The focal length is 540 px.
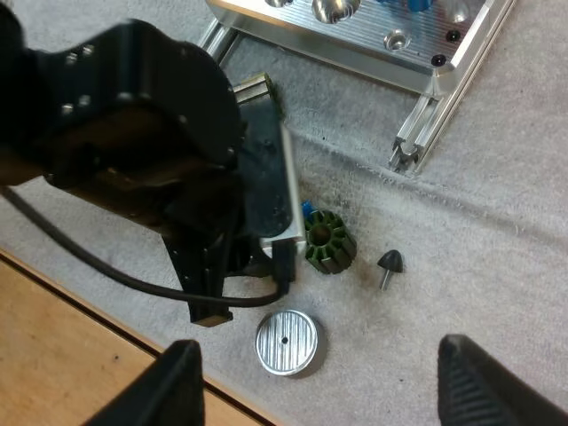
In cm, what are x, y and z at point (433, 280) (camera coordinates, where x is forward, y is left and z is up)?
(39.9, -10.5, -4.3)

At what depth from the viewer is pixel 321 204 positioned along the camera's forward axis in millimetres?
446

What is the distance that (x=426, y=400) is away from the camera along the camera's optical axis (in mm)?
376

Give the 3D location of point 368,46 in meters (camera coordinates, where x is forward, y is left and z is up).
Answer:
(0.413, -0.059, 0.134)

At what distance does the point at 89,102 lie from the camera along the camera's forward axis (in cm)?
20.8

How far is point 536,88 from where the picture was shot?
419 mm

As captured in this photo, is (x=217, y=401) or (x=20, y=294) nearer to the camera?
(x=217, y=401)

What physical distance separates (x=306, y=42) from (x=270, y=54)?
55 millimetres

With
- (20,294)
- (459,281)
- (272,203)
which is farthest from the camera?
(20,294)

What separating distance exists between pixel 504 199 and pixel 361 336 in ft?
0.481

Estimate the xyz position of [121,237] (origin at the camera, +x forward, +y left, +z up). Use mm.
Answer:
(499, 156, -14)

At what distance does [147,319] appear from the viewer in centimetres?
46.3

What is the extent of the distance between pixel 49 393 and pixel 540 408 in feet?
1.567

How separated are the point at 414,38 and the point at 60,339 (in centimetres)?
39.1

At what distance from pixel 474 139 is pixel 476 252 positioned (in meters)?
0.090

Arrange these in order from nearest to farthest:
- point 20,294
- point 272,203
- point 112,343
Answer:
point 272,203 < point 112,343 < point 20,294

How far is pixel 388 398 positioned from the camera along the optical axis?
38.4 centimetres

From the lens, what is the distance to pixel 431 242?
1.338ft

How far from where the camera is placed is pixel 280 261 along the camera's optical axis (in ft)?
1.088

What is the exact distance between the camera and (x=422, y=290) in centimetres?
39.9

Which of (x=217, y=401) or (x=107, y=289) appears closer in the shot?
(x=217, y=401)

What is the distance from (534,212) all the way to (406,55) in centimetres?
14.8
